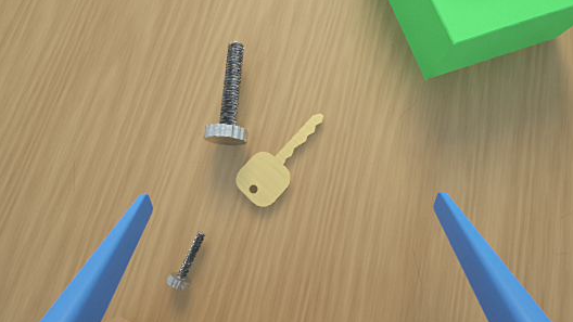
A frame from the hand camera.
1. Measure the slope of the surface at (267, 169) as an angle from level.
0 deg
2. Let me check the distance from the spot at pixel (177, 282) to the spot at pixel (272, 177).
58 mm
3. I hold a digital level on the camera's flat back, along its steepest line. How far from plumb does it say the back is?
79 deg
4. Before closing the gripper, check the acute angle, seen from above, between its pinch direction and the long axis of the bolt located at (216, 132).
86 deg
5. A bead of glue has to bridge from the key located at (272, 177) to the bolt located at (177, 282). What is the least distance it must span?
24 mm
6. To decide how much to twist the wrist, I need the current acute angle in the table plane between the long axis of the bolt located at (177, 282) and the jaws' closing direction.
66 deg
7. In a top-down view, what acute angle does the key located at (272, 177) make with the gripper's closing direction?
47 deg
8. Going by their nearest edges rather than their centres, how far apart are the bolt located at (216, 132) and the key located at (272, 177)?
6 mm
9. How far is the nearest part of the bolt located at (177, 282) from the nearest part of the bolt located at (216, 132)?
40 mm
